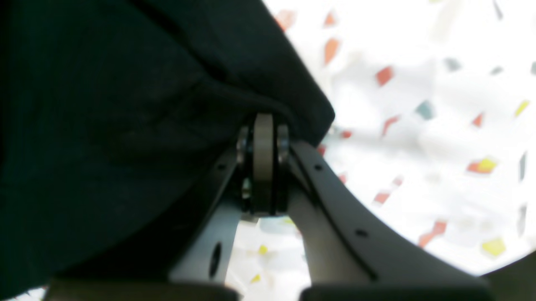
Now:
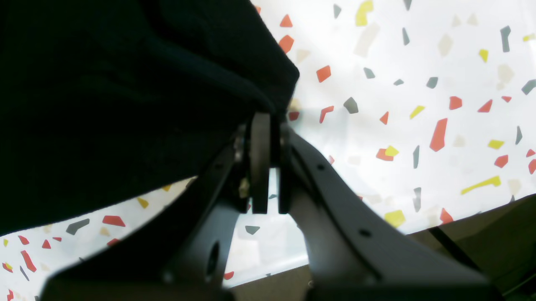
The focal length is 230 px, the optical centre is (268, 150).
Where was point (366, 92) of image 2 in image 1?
[448, 91]
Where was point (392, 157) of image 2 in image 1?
[491, 169]
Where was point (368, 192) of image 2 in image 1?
[455, 214]
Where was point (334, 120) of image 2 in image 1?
[402, 131]
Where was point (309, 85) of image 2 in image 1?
[364, 93]
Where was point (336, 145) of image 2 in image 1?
[408, 161]
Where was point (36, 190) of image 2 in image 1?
[105, 226]
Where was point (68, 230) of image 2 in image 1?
hidden
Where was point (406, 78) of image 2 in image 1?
[506, 65]
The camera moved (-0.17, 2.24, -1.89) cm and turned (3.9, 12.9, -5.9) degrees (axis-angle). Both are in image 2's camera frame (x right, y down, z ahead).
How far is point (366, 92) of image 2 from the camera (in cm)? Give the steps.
Same point in image 1: (448, 91)
Lens distortion: small
Without the rotation = (448, 91) rotated by (-3.9, -12.9, 5.9) degrees = (378, 128)
Parallax in y = 128 − 92 = 36 px
Pixels from centre = 128 − 150 = -22 px
Depth = (focal length × move down − pixels from centre × move ahead) / parallax = (230 × 2.24 − (-22) × (-1.89)) / 36 = (515.2 − 41.58) / 36 = 473.62 / 36 = 13.2 cm
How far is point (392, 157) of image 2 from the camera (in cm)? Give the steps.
Same point in image 1: (491, 169)
Lens distortion: small
Without the rotation = (491, 169) rotated by (-3.9, -12.9, 5.9) degrees = (406, 198)
Parallax in y = 198 − 157 = 41 px
Pixels from centre = 198 − 150 = 48 px
Depth = (focal length × move down − pixels from centre × move ahead) / parallax = (230 × 2.24 − 48 × (-1.89)) / 41 = (515.2 − (-90.72)) / 41 = 605.92 / 41 = 14.8 cm
